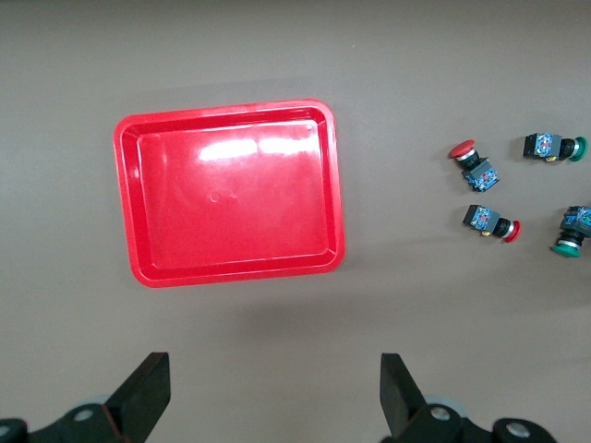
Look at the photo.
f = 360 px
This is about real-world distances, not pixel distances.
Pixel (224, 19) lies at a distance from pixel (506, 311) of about 65.2 centimeters.
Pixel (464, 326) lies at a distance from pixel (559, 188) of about 27.1 centimeters.
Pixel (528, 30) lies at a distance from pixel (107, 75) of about 65.6 centimeters.
